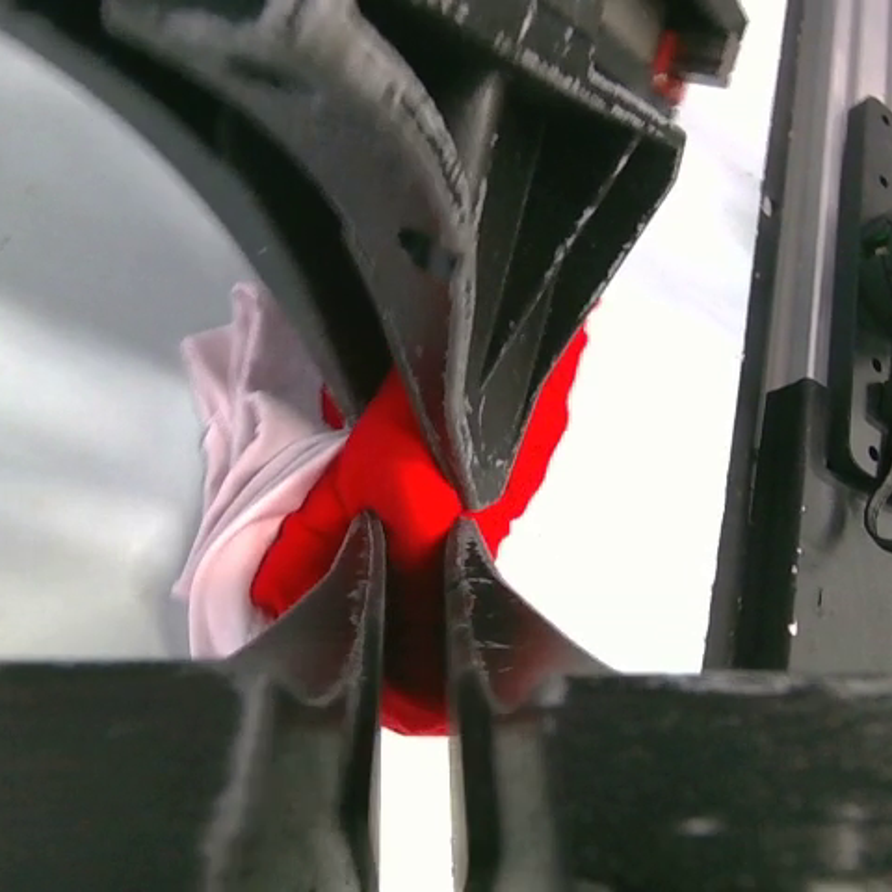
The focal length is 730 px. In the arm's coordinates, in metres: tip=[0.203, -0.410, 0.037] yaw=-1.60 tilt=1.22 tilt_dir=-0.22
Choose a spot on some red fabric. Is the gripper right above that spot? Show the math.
Red fabric: pixel (385, 472)
Going straight down, the gripper lands at: (417, 538)
Error right in the image ~ -0.011 m
Error up in the image ~ 0.011 m
Image right, in the arm's axes = (cos(yaw), sin(yaw)) = (cos(-1.60), sin(-1.60)) = (-0.029, -1.000)
Image up, in the arm's axes = (-sin(yaw), cos(yaw)) = (1.000, -0.029)
Move = error right * image right + error up * image up = -0.011 * (-0.029, -1.000) + 0.011 * (1.000, -0.029) = (0.011, 0.011) m
Target = tip + move = (0.203, -0.410) + (0.011, 0.011) = (0.214, -0.399) m
Length of the move = sqrt(0.011**2 + 0.011**2) = 0.016 m
Lined up (within 0.02 m)? 0.016 < 0.02, so yes
